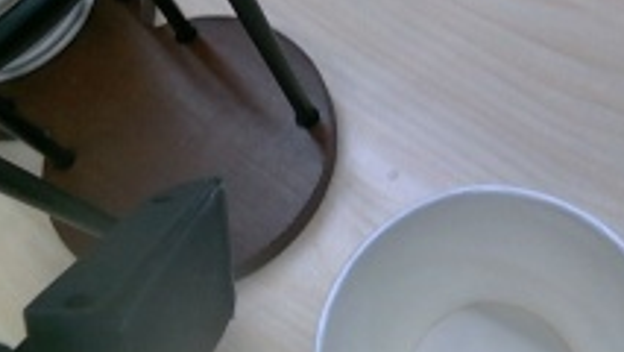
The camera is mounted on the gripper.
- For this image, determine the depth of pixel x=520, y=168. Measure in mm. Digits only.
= 212
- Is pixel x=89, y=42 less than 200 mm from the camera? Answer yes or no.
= no
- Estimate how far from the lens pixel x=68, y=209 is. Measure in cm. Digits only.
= 16.0
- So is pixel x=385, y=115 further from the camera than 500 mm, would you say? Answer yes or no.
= no
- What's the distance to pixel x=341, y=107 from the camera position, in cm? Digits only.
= 24.0
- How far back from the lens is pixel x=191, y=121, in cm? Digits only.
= 24.0
